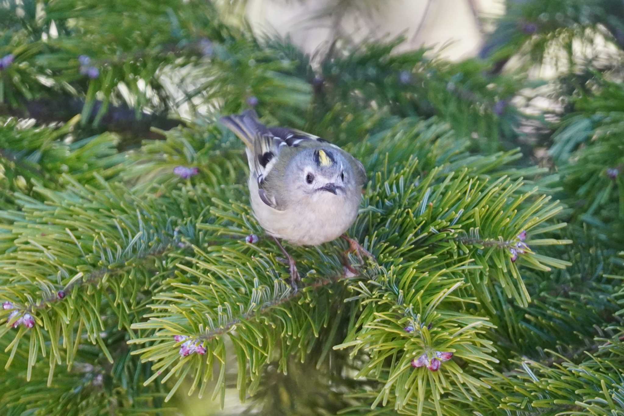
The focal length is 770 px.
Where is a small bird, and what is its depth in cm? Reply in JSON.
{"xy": [300, 186], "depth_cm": 29.1}
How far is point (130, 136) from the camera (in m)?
0.304
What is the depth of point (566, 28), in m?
0.314
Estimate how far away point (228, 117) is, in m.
0.276
